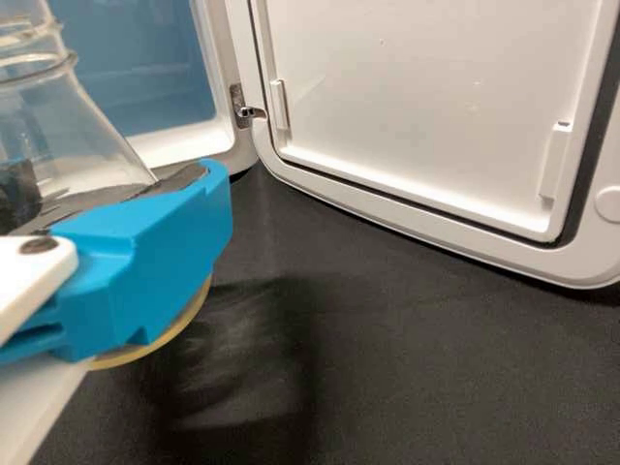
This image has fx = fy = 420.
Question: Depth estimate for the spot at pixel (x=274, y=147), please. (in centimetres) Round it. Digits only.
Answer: 33

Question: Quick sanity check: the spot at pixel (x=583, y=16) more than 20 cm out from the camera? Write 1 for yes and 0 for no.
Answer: 0

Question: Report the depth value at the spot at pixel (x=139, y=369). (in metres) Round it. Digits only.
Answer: 0.21

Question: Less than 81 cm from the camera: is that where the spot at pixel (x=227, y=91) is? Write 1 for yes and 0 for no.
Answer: 1

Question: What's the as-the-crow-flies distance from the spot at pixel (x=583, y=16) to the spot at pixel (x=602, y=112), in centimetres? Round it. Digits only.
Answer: 4

